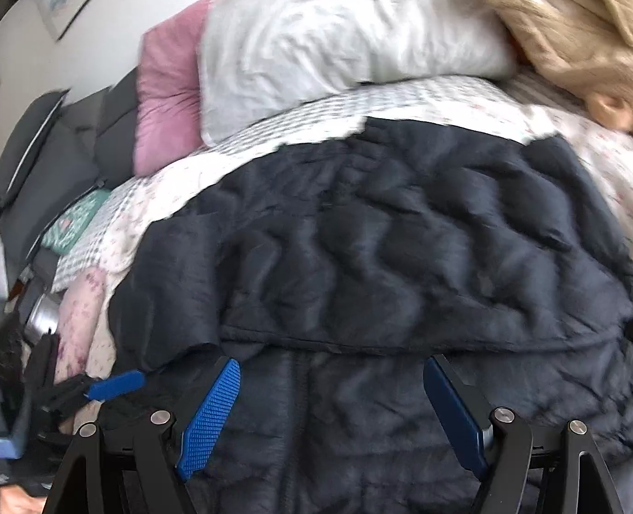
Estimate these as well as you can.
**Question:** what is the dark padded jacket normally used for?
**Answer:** keeping warm outdoors

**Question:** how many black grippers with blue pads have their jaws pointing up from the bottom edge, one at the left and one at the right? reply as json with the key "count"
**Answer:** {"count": 2}

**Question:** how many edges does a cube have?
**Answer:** a cube has 12 edges.

**Question:** From the camera, how far is the pale grey pillow located at (331,39), in inches? Reply in plain English.
**Answer:** The z-distance from the camera to the pale grey pillow located at (331,39) is 18.5 inches.

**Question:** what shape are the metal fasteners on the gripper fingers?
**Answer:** they're round.

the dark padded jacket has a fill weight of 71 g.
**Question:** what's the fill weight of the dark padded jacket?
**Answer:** its fill weight is 71 g.

